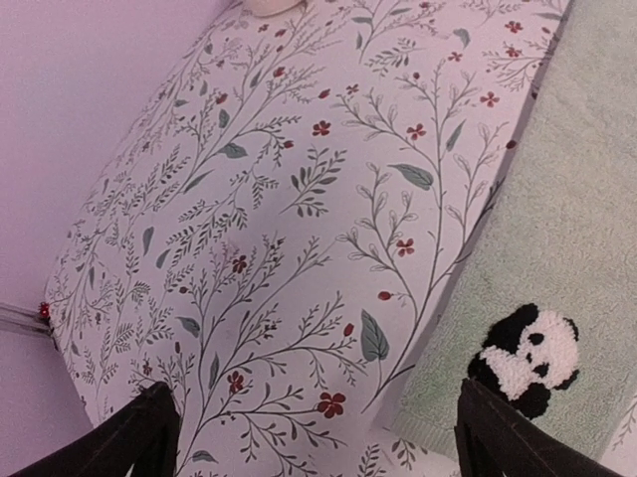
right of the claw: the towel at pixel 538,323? Yes.
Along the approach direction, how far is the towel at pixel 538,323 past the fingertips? 2 in.
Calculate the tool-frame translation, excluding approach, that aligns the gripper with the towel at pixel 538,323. Right: 5 in and down: 1 in.
